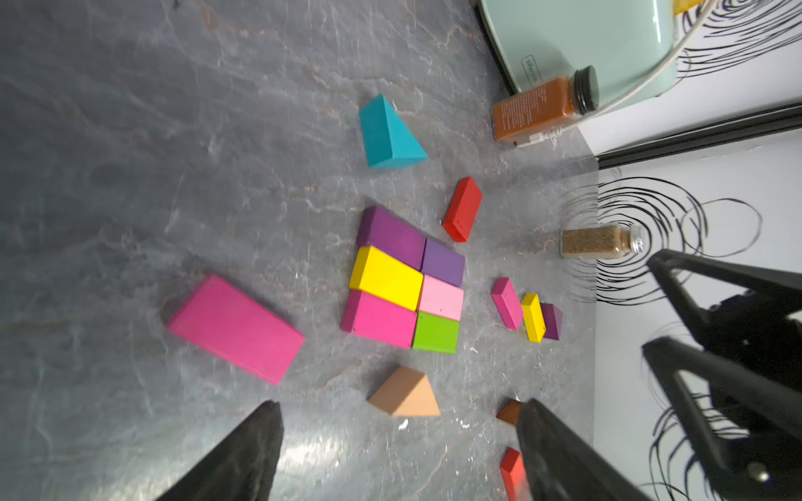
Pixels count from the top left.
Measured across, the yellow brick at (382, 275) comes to 3.0cm.
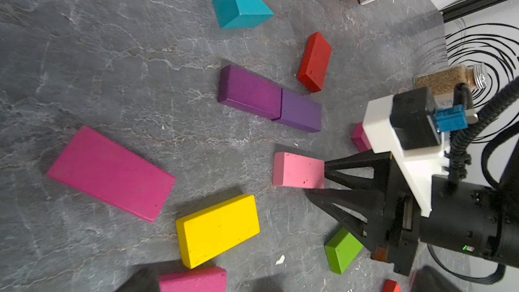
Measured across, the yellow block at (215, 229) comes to 3.2cm.
